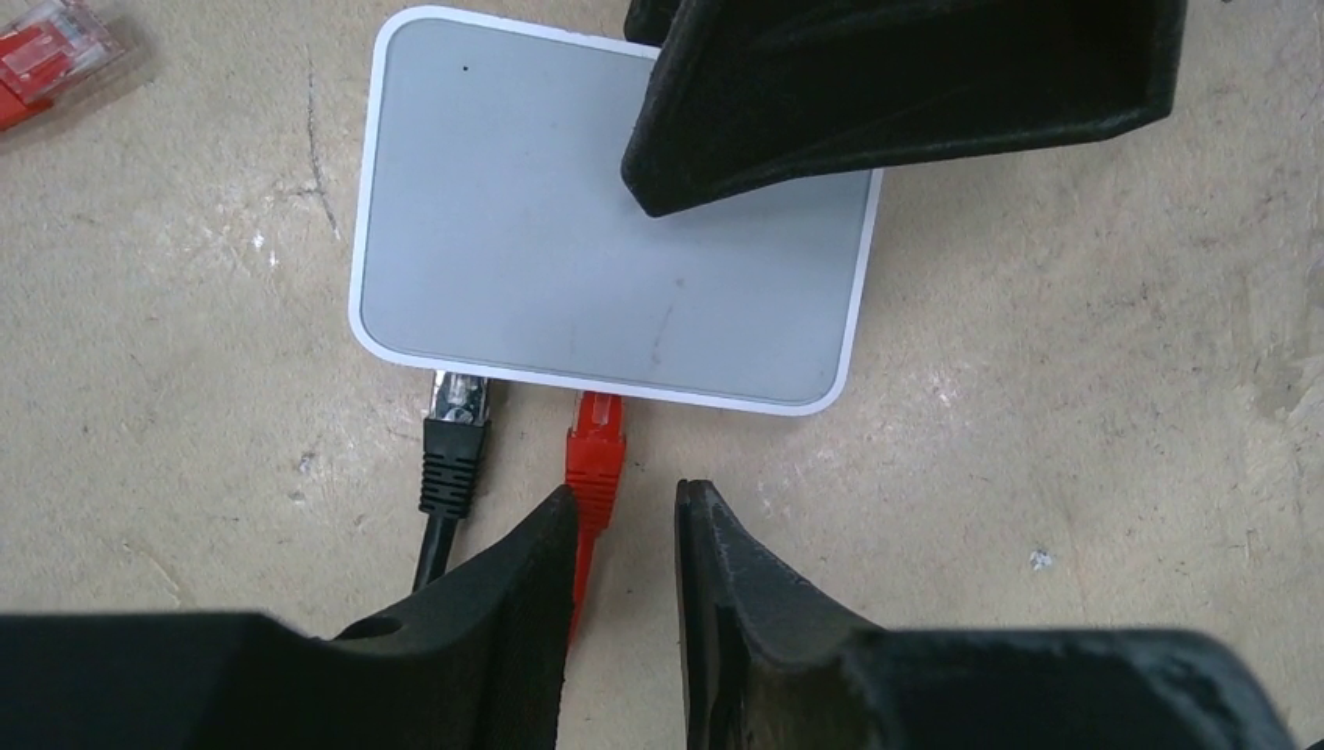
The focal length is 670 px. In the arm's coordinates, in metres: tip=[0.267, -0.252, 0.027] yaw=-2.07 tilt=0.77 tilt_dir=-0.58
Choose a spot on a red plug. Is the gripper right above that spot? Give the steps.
Red plug: pixel (595, 438)
Spot straight below the gripper: (633, 475)
Gap right in the image ≈ -0.009 m
Gap up in the image ≈ 0.011 m
Image right, in the arm's axes = (cos(yaw), sin(yaw)) = (cos(-2.07), sin(-2.07)) = (-0.479, -0.878)
Image up, in the arm's axes = (-sin(yaw), cos(yaw)) = (0.878, -0.479)
Move = gap right · image right + gap up · image up = -0.009 · (-0.479, -0.878) + 0.011 · (0.878, -0.479) = (0.014, 0.003) m
New position = tip + move = (0.267, -0.252) + (0.014, 0.003) = (0.281, -0.249) m
Distance to move = √(0.014² + 0.003²) = 0.014 m
Lined up (within 0.02 m)? 0.014 < 0.02, so yes
